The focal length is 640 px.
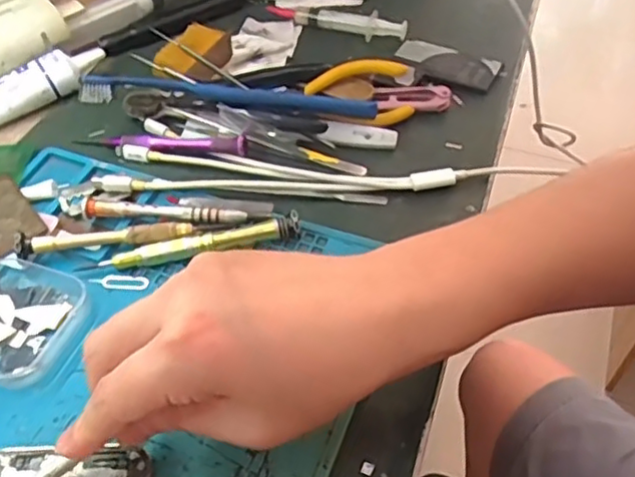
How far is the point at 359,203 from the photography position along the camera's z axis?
0.385 metres

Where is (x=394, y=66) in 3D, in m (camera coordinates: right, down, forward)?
(0.053, -0.118, 0.440)

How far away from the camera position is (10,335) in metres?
0.320

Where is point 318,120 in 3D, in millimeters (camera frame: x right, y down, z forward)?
(0, -75, 405)

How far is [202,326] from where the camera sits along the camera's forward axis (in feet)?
0.718

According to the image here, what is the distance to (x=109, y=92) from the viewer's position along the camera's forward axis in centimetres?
39.4

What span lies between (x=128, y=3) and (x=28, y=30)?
8.2cm

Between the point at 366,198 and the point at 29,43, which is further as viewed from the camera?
the point at 29,43

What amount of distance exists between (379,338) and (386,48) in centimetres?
32.4

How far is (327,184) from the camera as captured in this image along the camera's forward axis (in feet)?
1.274

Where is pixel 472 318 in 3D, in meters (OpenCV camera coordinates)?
(0.059, 0.030, 0.243)

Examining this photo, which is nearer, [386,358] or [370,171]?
[386,358]

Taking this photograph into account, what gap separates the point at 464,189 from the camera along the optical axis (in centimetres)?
38.4

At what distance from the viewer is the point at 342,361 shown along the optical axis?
0.759 ft

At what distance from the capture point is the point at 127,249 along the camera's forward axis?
1.180 feet

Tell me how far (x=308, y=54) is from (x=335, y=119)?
0.412 feet

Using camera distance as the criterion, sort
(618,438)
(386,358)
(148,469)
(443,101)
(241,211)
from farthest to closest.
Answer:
1. (618,438)
2. (443,101)
3. (241,211)
4. (148,469)
5. (386,358)

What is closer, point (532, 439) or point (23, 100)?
point (23, 100)

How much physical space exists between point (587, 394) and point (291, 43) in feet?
1.296

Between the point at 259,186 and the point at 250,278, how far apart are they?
152 millimetres

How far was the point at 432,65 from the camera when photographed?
18.22 inches

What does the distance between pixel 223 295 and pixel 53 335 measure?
139mm

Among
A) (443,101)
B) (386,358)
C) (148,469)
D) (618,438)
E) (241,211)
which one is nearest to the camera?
(386,358)
